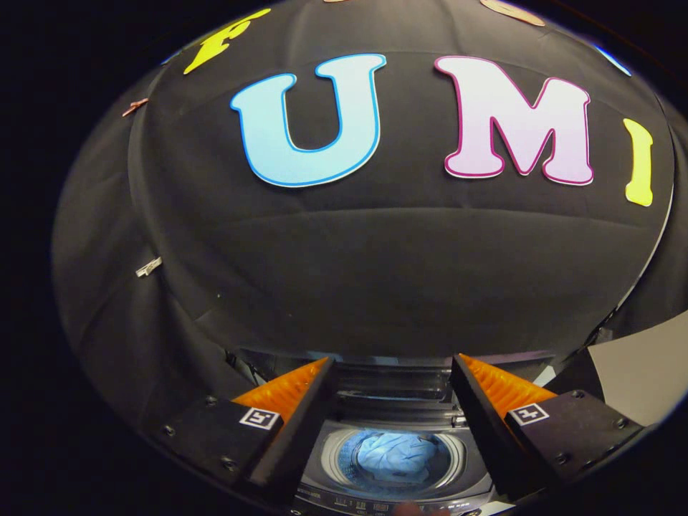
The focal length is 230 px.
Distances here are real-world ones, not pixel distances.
What is the Euclidean distance between the spot at 330,297 and the spot at 435,260?
Close to 27.3 centimeters.
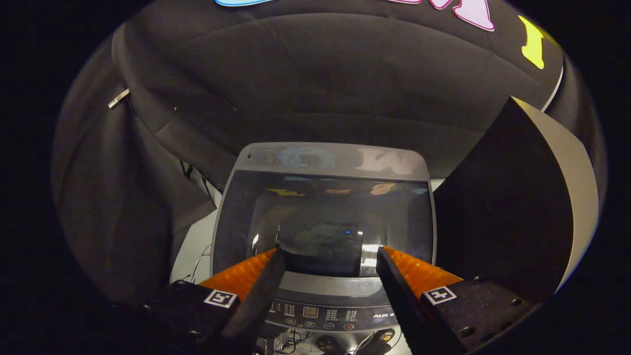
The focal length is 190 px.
What is the Euclidean distance between the spot at 414,293 and the spot at 219,143?
Close to 79.0 centimeters.
